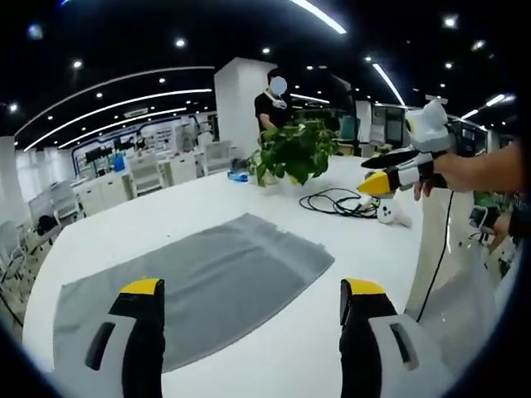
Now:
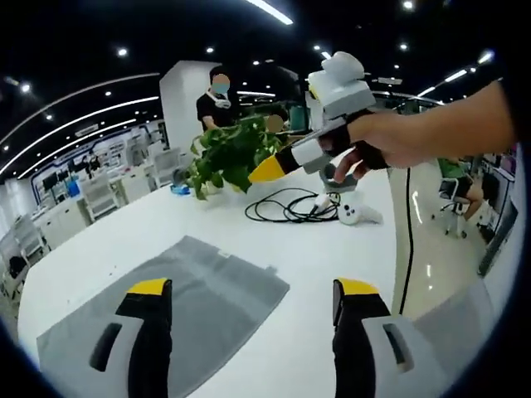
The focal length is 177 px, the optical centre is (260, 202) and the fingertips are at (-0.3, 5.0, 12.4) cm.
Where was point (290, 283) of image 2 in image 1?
[335, 257]
